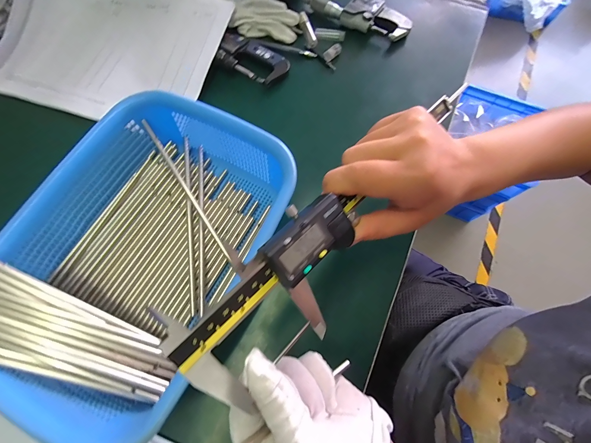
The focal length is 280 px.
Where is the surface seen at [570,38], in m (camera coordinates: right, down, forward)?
(1.336, -0.890, 1.375)

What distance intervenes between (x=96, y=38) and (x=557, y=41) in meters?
1.917

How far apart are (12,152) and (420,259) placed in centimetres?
81.1

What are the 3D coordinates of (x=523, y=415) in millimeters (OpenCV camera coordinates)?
(153, 130, 191)

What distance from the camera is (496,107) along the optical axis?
881 mm

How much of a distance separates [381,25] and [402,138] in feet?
1.028

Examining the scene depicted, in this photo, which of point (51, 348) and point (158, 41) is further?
point (158, 41)

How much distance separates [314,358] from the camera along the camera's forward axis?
0.200m

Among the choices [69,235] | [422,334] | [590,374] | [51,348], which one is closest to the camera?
[590,374]

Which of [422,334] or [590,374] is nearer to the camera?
[590,374]

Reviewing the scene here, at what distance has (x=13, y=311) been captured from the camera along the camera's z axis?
0.233 metres

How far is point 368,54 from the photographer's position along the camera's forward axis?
1.327ft

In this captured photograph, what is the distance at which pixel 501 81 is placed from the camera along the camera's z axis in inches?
56.38

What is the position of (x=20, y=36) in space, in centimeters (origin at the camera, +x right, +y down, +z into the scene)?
(-39.0, -26.3, 40.3)

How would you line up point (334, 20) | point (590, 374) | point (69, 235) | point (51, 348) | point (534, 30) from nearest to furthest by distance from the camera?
point (590, 374) → point (51, 348) → point (69, 235) → point (334, 20) → point (534, 30)

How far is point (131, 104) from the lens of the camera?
0.287 meters

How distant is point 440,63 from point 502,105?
687mm

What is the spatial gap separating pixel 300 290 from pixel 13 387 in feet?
0.785

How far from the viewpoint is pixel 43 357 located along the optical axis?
0.233 metres

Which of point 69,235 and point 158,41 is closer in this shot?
point 69,235

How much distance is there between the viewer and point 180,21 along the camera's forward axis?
38.7cm

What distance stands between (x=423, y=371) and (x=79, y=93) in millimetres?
558

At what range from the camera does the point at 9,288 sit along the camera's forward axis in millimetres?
234
